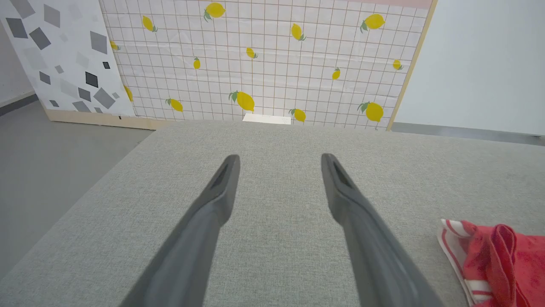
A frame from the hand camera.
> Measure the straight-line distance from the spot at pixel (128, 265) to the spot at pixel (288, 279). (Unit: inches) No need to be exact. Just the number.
7
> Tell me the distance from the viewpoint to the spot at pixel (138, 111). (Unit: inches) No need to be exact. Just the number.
40
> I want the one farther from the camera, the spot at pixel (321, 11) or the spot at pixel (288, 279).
spot at pixel (321, 11)
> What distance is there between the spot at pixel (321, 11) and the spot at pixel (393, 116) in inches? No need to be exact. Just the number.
22
